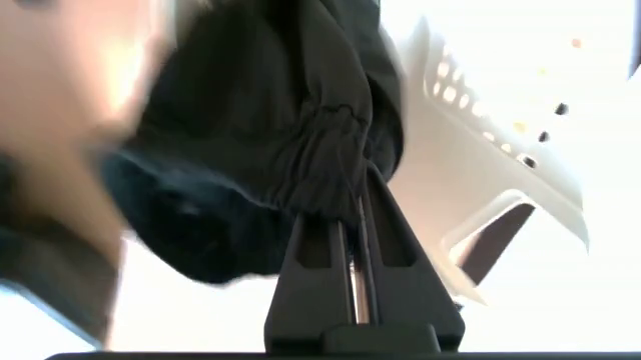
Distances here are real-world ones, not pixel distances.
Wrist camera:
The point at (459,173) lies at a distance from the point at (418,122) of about 140 millimetres.
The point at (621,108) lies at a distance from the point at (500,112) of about 135 millimetres.
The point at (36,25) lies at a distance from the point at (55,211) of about 300 millimetres.
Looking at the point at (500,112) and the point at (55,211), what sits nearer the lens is the point at (500,112).
